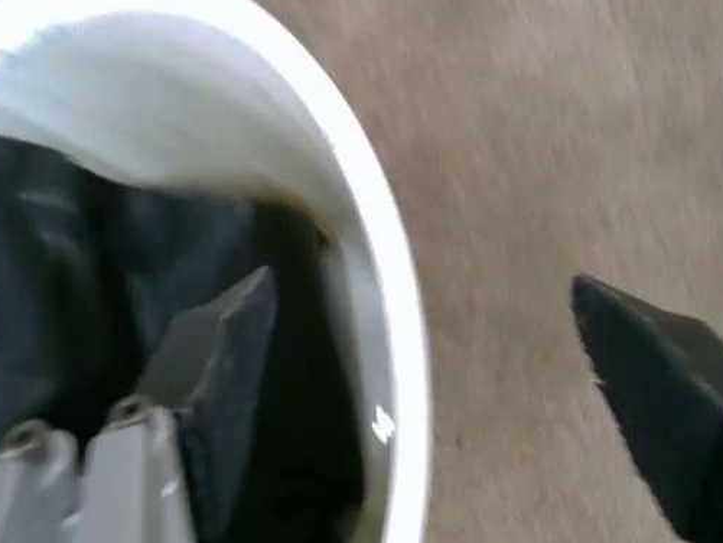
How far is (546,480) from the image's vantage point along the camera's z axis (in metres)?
0.38

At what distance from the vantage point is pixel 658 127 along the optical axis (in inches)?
15.52

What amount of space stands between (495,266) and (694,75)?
205mm

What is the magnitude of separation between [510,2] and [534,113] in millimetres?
84

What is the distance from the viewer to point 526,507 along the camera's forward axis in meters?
0.38

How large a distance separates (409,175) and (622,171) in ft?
0.60

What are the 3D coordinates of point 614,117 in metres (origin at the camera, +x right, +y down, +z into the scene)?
(0.218, -0.099, 0.403)

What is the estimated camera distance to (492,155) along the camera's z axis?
0.42 m

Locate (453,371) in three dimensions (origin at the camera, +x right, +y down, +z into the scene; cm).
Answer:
(8.1, 6.5, 40.7)

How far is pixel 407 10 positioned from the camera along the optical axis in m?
0.46

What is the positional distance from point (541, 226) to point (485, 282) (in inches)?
2.37

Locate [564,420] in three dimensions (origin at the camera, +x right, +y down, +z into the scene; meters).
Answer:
(0.169, 0.092, 0.382)

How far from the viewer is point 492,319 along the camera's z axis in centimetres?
40.5

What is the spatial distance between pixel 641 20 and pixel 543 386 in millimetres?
254

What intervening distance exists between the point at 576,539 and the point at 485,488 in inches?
2.99

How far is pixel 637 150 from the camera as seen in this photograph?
0.40m

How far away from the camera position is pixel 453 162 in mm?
428

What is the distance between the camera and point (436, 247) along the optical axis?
423 millimetres
